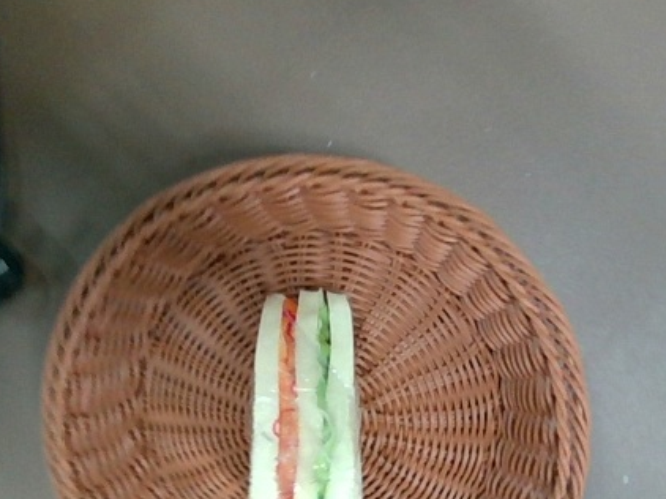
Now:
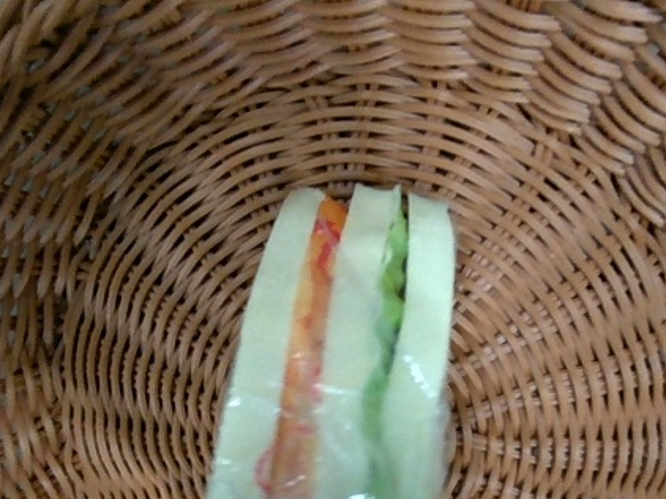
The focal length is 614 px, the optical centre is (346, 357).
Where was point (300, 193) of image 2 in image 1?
[273, 296]
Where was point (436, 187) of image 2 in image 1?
[343, 286]
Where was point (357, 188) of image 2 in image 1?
[301, 291]
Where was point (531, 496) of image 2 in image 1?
[412, 445]
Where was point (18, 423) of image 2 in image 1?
[122, 434]
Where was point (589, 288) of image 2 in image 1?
[428, 330]
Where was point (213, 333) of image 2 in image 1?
[231, 373]
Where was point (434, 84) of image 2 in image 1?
[337, 234]
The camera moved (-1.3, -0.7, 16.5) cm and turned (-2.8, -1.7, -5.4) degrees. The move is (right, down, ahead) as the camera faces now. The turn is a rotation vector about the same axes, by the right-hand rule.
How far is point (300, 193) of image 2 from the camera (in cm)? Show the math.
Match in image 1: (273, 296)
Lens distortion: small
Without the rotation = (273, 296) rotated by (2.8, 1.7, 5.4) degrees = (298, 260)
Shift in y = 260 - 193 = 67 px
Pixels from centre = 260 - 357 = -97 px
Depth = (focal length × move down - pixels from centre × move ahead) / shift = (614 × (-0.7) - (-97) × 16.5) / 67 = (-429.8 - (-1600.5)) / 67 = 1170.7 / 67 = 17.5 cm
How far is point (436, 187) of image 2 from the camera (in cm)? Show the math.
Match in image 1: (343, 286)
Lens distortion: small
Without the rotation = (343, 286) rotated by (2.8, 1.7, 5.4) degrees = (369, 256)
Shift in y = 256 - 187 = 69 px
Pixels from centre = 256 - 357 = -101 px
Depth = (focal length × move down - pixels from centre × move ahead) / shift = (614 × (-0.7) - (-101) × 16.5) / 69 = (-429.8 - (-1666.5)) / 69 = 1236.7 / 69 = 17.9 cm
